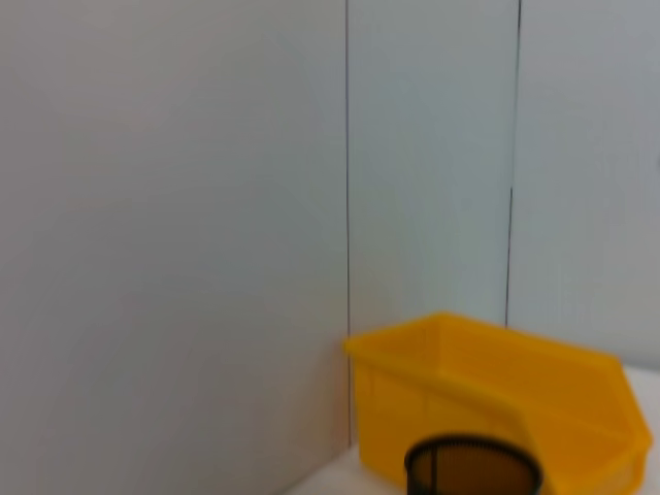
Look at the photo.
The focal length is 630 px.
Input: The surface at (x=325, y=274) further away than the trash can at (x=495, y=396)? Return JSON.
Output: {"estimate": true}
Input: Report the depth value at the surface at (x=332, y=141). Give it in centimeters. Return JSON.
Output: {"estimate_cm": 55.9}
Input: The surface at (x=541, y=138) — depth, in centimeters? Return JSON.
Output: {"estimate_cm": 87.2}
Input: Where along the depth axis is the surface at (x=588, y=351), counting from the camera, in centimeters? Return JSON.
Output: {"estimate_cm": 53.1}
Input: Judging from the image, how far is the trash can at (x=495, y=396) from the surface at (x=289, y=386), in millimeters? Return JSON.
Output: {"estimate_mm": 177}
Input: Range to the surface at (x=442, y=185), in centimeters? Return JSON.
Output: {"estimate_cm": 74.1}
